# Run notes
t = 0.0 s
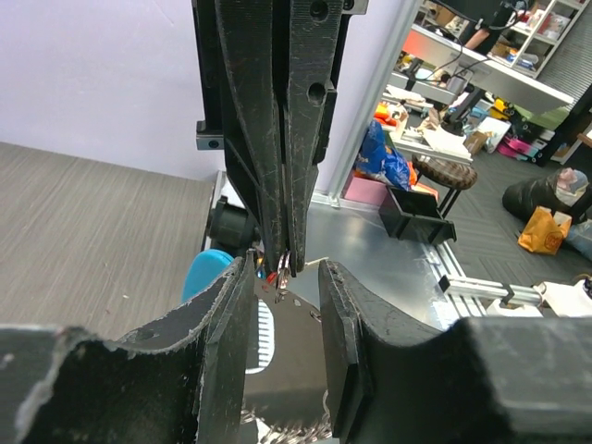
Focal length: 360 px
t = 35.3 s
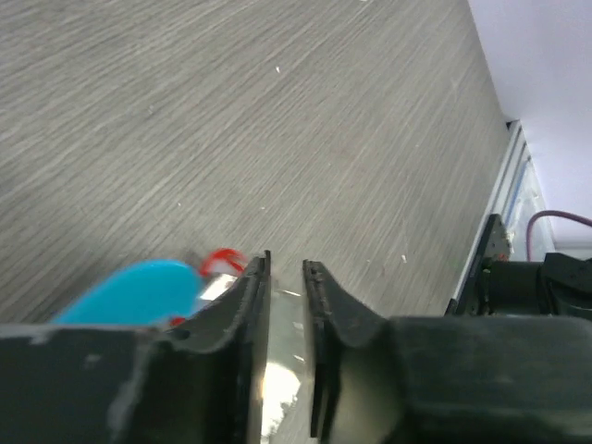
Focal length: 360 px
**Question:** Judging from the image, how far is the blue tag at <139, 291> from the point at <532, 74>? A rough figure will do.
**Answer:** 602 millimeters.

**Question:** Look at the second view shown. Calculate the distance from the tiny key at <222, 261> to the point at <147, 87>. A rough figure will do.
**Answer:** 96 millimeters.

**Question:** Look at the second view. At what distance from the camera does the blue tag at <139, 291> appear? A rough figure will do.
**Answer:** 148 millimeters.

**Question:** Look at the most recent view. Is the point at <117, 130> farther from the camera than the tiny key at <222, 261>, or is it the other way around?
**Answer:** The tiny key at <222, 261>.

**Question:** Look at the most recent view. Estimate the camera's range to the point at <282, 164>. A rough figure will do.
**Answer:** 237 millimeters.

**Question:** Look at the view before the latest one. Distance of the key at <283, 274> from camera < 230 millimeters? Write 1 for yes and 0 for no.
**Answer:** 1

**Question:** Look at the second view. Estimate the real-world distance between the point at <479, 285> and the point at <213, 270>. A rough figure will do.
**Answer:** 338 millimeters.

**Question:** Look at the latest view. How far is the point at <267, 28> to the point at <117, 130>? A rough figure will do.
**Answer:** 126 millimeters.

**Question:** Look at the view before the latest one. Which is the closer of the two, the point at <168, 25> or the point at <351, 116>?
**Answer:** The point at <168, 25>.

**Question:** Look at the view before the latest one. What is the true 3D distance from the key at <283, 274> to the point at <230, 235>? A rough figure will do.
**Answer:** 408 millimeters.

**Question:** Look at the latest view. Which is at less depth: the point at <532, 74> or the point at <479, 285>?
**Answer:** The point at <479, 285>.

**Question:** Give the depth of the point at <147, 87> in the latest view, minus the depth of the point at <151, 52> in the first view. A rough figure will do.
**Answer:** -514 millimeters.

